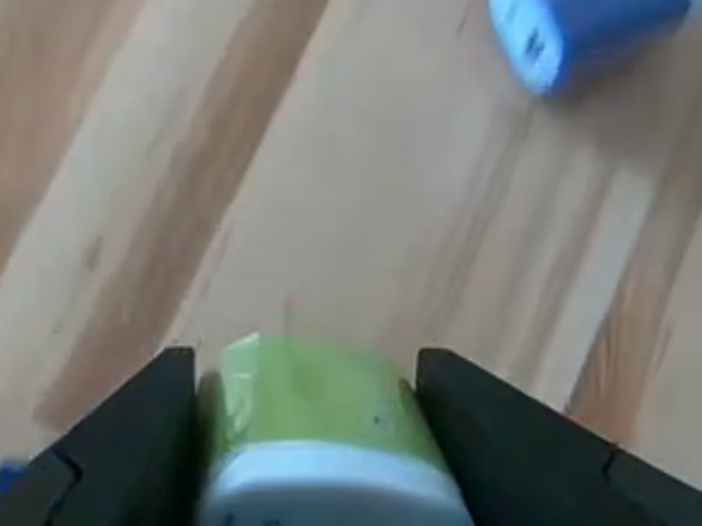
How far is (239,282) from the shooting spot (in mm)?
183

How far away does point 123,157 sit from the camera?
0.188 meters

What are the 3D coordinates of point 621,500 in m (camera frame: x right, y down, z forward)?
(0.022, 0.020, 0.069)

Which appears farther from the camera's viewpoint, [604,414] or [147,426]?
[604,414]

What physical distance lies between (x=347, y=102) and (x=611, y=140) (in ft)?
0.203

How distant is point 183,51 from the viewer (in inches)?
7.61

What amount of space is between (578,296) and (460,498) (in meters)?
0.114

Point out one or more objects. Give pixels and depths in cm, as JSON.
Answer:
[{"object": "green-and-white plug adapter", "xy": [323, 481], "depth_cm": 7.5}]

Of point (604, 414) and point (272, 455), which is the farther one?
point (604, 414)

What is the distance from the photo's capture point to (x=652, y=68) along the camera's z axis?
0.196m

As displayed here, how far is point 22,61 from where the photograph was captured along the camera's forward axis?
0.629 feet

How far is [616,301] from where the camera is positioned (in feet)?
0.606

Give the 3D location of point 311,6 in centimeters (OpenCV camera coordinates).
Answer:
(-1.0, -6.5, 19.7)

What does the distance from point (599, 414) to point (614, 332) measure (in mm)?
18

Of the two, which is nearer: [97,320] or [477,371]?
[477,371]

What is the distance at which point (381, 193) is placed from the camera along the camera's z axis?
18.8 centimetres

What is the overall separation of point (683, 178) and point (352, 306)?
0.265 ft

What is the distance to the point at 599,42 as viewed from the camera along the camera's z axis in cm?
17.0
